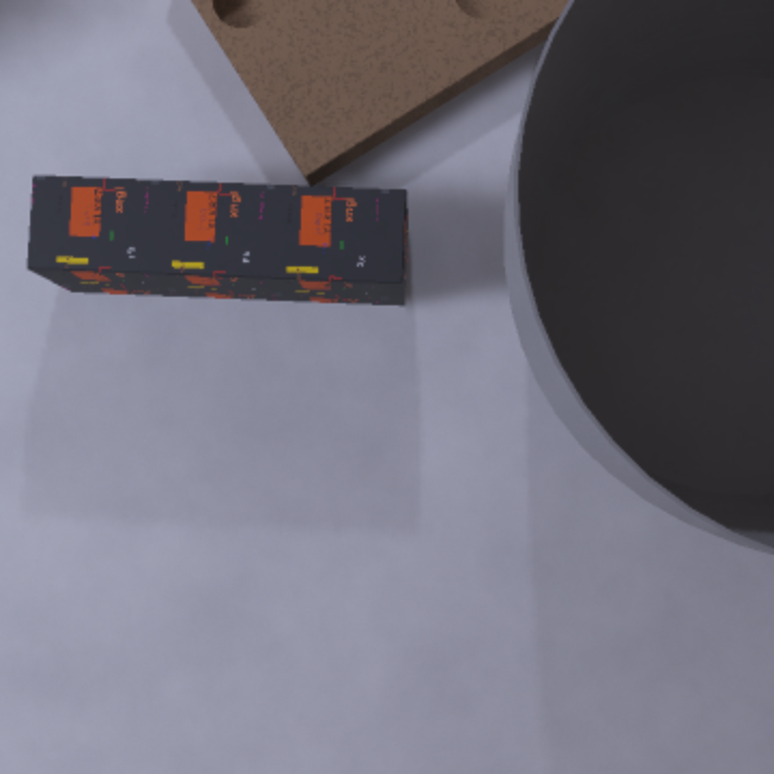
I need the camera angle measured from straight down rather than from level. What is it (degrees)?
4°
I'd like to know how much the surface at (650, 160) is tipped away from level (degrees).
0°
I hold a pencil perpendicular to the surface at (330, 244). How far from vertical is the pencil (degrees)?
0°
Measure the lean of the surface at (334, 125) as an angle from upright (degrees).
90°
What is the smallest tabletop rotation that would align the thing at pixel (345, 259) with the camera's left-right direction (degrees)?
3°
